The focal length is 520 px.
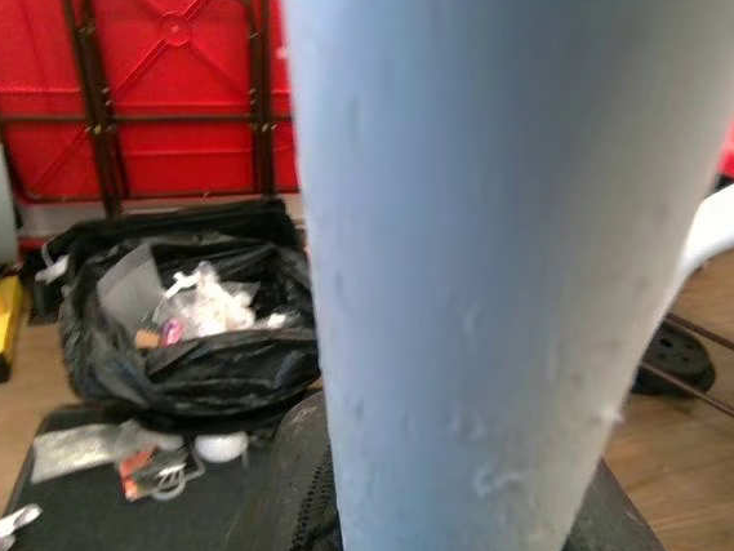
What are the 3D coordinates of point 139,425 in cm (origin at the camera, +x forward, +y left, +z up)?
(97.0, 41.9, -27.5)

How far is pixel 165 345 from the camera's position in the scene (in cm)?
92.6

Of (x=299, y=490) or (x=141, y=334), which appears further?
(x=141, y=334)

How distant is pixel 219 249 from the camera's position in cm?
110.7

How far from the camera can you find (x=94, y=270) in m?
1.003

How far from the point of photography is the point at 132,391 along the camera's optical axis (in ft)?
2.870

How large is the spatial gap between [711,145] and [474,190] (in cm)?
2.0

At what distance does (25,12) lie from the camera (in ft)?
3.403

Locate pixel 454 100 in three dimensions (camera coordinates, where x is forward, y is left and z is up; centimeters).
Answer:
(4.0, -0.7, 1.3)

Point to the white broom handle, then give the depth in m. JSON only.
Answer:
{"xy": [468, 253], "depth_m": 0.043}

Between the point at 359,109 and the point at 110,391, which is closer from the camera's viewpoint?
the point at 359,109

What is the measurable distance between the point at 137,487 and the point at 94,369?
0.766 ft

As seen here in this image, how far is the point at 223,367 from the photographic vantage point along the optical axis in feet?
3.166

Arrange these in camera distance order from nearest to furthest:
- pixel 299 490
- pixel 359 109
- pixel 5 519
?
pixel 359 109, pixel 299 490, pixel 5 519

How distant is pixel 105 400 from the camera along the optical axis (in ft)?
2.902

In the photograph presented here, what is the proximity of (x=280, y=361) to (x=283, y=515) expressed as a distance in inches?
37.81

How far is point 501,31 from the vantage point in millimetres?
37

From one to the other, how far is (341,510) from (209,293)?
1034 millimetres
